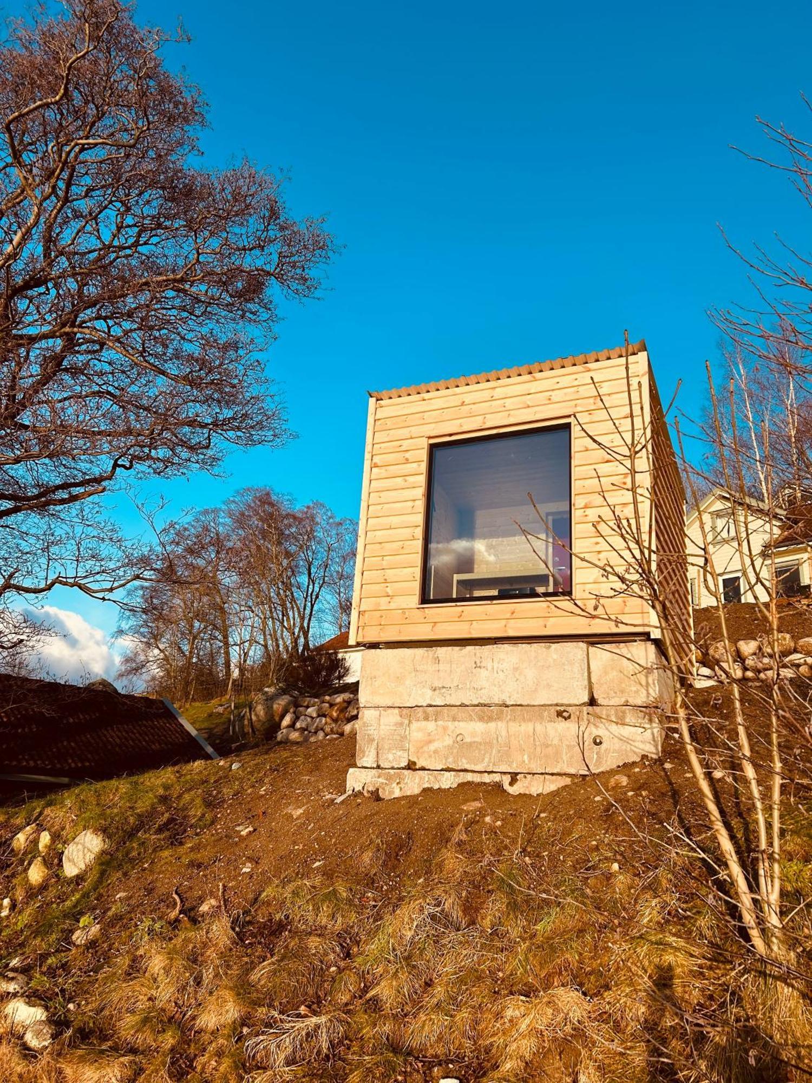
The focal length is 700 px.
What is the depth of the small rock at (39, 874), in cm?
772.3
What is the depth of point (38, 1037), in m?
5.223
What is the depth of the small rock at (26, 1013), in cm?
547.7
